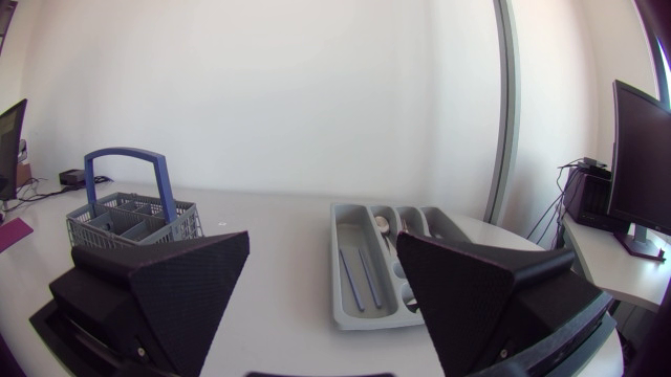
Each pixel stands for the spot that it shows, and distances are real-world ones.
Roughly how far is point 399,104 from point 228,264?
0.786 metres

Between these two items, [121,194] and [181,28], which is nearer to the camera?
[121,194]

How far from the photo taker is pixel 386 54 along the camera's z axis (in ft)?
2.346

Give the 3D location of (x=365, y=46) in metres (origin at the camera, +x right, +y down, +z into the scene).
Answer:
(0.132, -0.435, 0.708)

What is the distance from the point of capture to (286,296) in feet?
1.050

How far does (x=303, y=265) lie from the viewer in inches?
16.01

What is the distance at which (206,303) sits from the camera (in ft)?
0.210

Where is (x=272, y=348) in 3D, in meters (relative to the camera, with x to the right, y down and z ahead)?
(-0.063, 0.202, 0.222)

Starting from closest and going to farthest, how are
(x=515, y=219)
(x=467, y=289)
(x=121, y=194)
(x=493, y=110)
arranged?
(x=467, y=289), (x=121, y=194), (x=493, y=110), (x=515, y=219)

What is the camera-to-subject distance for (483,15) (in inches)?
25.91

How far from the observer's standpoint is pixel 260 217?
0.605m

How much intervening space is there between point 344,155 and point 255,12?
0.609 metres

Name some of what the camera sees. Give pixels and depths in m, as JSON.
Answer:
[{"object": "organizer", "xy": [383, 263], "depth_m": 0.357}, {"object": "basket", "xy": [134, 221], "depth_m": 0.271}]

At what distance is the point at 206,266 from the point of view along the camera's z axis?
66mm

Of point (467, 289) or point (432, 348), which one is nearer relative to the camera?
point (467, 289)

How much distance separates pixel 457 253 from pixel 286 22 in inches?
33.26

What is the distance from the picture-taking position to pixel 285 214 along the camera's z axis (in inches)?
25.19

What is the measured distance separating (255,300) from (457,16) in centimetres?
107.8
